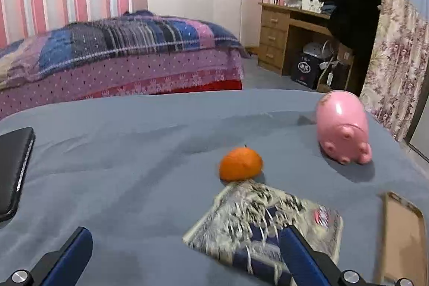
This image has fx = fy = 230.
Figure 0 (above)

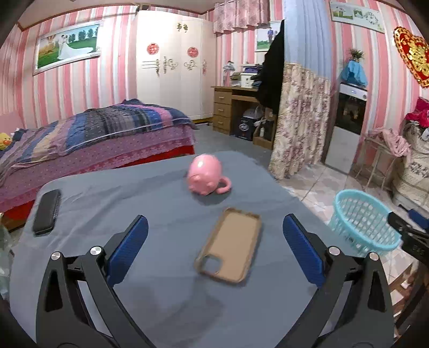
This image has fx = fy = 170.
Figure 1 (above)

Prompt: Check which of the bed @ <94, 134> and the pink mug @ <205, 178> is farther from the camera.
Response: The bed.

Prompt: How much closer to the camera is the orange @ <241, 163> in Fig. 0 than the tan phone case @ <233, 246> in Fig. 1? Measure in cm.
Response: 3.8 cm.

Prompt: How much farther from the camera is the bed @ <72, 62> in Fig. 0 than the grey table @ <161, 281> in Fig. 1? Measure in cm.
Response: 63.3 cm.

